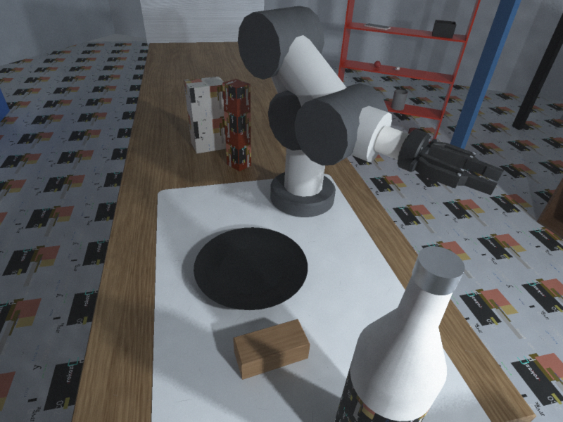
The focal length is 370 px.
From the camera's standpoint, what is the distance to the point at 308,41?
2.088 feet

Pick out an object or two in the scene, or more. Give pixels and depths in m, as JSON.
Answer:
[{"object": "box", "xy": [237, 123], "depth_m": 0.824}, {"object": "plate", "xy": [250, 269], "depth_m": 0.639}, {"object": "block", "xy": [270, 348], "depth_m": 0.484}, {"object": "bottle", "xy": [404, 348], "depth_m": 0.280}]

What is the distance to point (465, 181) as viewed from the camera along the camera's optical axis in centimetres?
51.0

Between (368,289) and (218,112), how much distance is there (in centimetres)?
57.1

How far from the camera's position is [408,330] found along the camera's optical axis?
0.276 meters

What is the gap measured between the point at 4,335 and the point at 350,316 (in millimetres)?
1267

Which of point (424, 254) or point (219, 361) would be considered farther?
point (219, 361)

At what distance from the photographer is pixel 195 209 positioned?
2.538ft

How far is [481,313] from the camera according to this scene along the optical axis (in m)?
1.399

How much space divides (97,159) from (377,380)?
2264mm

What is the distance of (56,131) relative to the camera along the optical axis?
2.450m

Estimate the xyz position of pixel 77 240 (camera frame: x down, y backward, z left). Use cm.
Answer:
(12.9, -162.9, 90.3)

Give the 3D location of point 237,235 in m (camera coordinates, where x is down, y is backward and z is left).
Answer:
(0.047, -0.692, 0.083)

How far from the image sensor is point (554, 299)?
1.466 m

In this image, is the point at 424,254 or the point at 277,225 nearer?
the point at 424,254

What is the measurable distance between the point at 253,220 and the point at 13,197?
5.596ft

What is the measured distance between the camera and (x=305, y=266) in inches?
24.83

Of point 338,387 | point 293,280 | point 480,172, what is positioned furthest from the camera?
point 293,280
